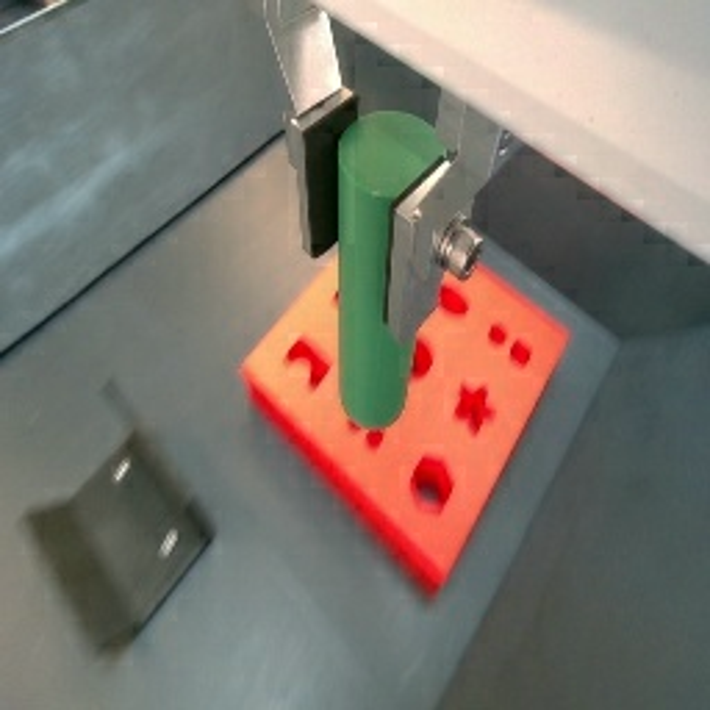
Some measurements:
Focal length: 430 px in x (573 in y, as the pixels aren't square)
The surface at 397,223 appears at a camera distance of 11.0 centimeters.
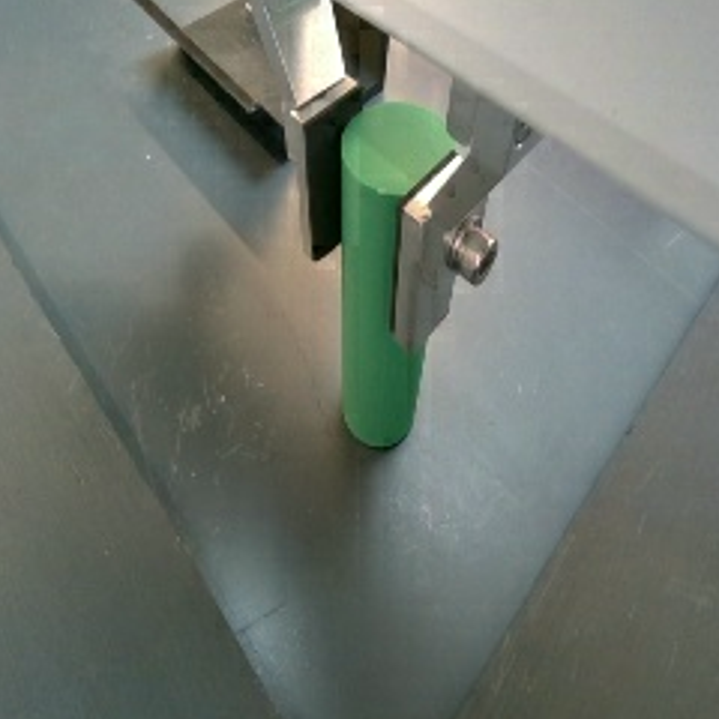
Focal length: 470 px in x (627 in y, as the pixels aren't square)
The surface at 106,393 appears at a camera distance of 20.3 centimeters.
